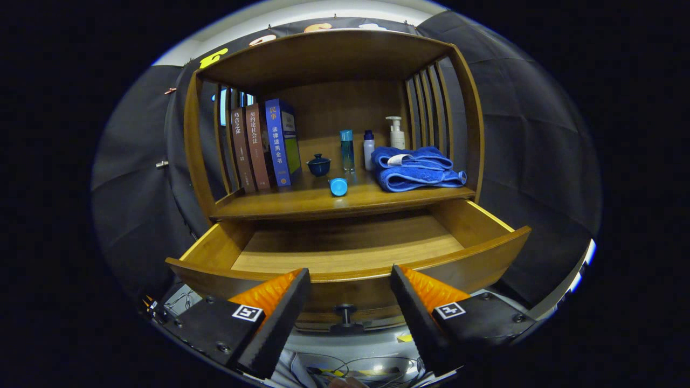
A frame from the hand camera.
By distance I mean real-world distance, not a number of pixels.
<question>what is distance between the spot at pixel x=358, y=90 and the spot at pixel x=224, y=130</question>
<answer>44.9cm</answer>
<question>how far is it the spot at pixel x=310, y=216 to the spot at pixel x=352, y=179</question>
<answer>19.4cm</answer>
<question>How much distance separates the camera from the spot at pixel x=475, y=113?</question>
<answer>21.4cm</answer>
